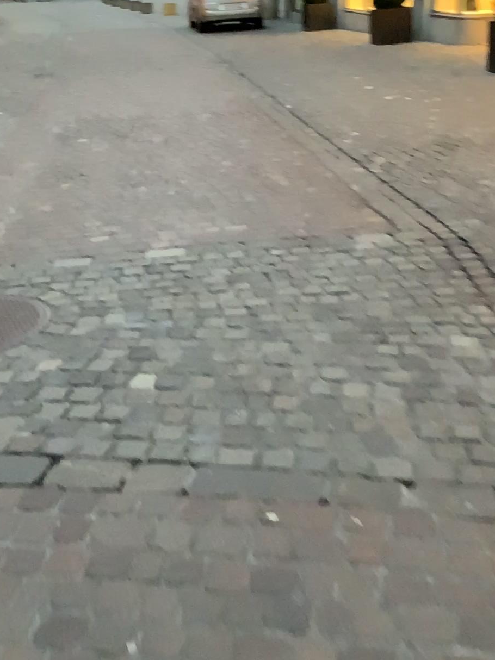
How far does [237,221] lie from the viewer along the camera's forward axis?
450 centimetres

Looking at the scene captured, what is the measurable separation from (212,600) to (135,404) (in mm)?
969

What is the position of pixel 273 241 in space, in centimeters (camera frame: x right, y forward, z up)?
(13, 421, 43)

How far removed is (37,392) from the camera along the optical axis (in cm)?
284

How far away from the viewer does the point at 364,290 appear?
356 cm

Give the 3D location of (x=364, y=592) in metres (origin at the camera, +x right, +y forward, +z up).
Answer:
(0.25, 1.87, -0.56)

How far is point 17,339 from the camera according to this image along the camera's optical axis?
327 cm

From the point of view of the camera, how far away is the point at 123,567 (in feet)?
6.48

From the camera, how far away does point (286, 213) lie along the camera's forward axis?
459 cm

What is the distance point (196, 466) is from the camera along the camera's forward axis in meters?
2.38

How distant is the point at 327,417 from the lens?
2607 mm

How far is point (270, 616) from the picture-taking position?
5.94 feet

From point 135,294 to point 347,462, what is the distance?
1549 millimetres

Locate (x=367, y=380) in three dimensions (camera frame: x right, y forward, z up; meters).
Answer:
(0.39, 2.82, -0.16)

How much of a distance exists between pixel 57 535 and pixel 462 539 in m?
0.95
